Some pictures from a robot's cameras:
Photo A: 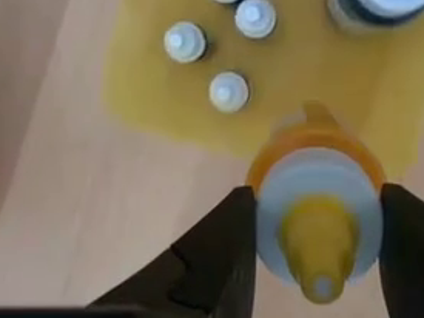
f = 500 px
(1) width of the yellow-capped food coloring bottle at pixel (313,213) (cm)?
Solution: 3.5 centimetres
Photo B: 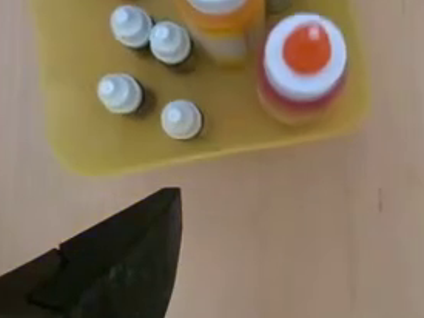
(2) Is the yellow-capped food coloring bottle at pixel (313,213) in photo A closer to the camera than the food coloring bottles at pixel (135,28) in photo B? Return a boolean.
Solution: true
